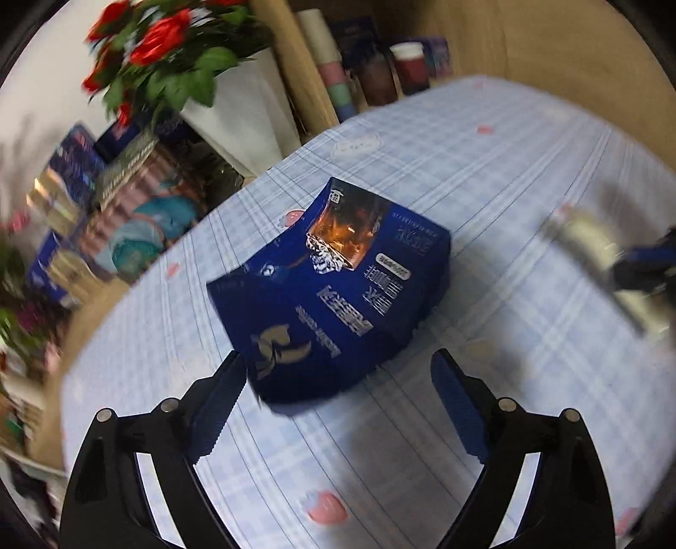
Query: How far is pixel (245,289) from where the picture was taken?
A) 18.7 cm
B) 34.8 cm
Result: A
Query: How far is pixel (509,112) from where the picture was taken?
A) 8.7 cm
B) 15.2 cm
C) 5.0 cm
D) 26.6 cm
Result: D
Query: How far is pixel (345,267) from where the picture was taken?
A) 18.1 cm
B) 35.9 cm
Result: A
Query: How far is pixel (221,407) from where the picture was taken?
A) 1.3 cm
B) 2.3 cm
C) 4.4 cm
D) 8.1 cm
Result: D
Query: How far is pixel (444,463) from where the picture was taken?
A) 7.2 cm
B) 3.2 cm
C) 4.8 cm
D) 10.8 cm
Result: D
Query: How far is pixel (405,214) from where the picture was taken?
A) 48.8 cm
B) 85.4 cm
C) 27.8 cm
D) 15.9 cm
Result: D
